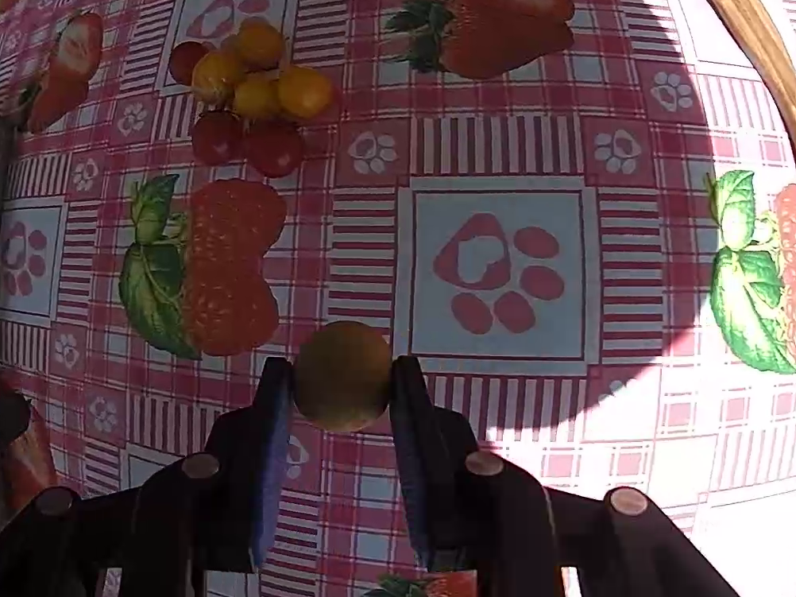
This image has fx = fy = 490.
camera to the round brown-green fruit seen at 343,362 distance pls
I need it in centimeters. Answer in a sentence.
The distance between the lens and the round brown-green fruit seen at 343,362 is 11.0 centimeters.
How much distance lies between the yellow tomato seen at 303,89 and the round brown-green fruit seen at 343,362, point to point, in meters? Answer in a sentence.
The distance separating the yellow tomato seen at 303,89 and the round brown-green fruit seen at 343,362 is roughly 0.120 meters.
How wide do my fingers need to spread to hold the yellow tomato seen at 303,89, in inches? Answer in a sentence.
The span of the yellow tomato seen at 303,89 from edge to edge is 0.9 inches.
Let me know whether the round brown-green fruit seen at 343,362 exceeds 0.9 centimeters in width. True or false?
True.
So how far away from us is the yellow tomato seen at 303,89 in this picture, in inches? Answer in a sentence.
From the lens, the yellow tomato seen at 303,89 is about 7.4 inches away.
